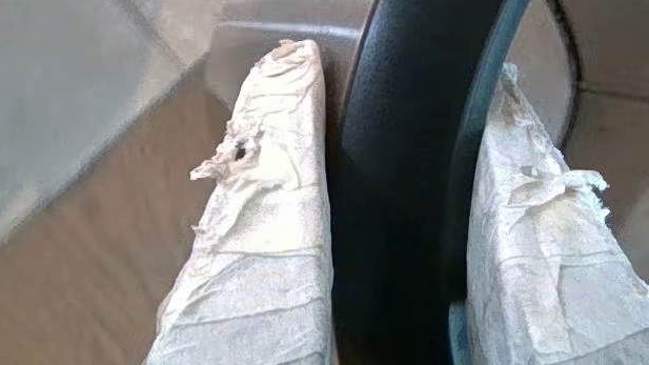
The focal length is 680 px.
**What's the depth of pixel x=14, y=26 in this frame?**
51.3 cm

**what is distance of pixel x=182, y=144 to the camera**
57.9 cm

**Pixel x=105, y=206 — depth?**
55.6 cm

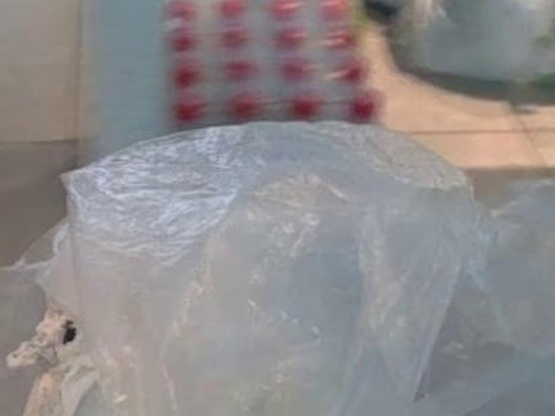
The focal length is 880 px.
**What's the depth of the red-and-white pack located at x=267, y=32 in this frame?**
106.4 cm

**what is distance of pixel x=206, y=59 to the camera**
101.1 cm

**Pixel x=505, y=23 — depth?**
133.1 cm

